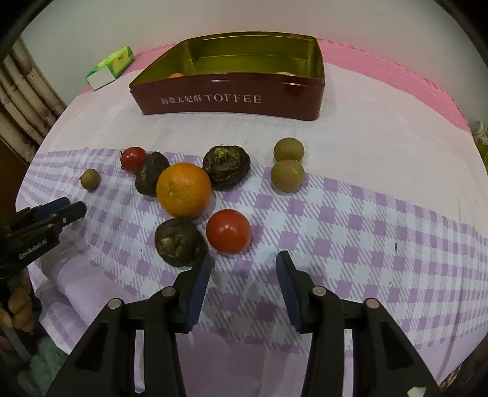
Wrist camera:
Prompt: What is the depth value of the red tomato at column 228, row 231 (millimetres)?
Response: 113 mm

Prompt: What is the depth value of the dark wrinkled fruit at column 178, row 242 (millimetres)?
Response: 118 mm

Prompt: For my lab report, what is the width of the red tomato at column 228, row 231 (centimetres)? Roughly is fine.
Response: 3 cm

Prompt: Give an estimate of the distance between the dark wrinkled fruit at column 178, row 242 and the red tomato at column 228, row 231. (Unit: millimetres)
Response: 35 mm

